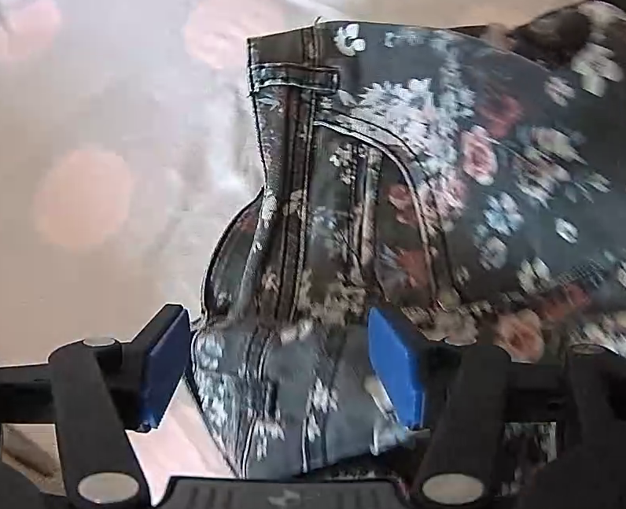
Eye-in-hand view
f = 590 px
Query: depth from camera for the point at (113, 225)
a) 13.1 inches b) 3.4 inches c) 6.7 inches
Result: a) 13.1 inches
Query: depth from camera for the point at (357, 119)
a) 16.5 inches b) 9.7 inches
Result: b) 9.7 inches
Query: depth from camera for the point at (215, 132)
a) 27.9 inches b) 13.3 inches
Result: b) 13.3 inches
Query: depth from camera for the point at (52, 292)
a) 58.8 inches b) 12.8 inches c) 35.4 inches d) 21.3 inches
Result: b) 12.8 inches
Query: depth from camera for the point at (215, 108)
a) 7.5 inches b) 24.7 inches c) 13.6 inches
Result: c) 13.6 inches
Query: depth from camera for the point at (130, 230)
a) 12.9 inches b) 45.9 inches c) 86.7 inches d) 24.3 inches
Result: a) 12.9 inches
